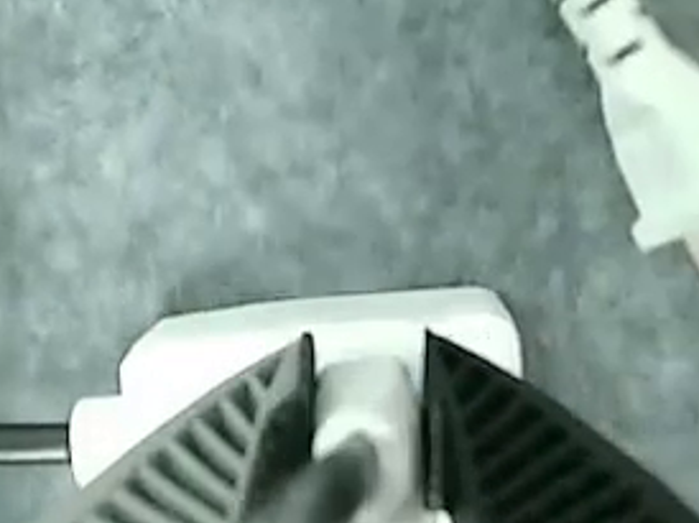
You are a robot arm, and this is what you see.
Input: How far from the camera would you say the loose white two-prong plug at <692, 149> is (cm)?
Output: 12.5
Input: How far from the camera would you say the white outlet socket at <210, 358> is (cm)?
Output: 14.0
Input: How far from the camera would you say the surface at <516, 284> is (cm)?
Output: 14.5
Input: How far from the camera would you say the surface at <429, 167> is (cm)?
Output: 14.0
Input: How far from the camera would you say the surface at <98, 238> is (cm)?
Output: 14.4
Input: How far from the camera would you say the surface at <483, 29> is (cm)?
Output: 13.4
